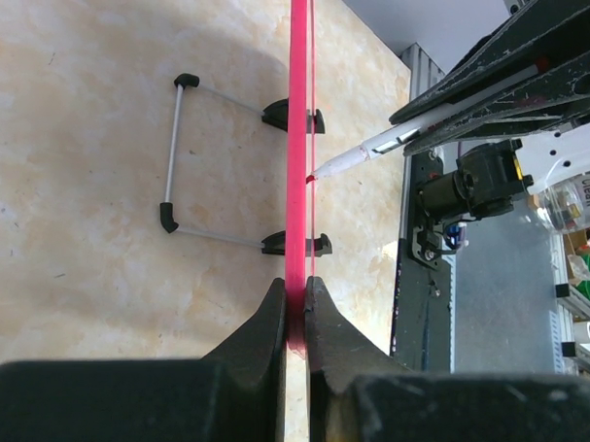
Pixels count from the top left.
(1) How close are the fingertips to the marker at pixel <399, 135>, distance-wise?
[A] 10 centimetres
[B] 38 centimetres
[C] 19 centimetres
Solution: [A]
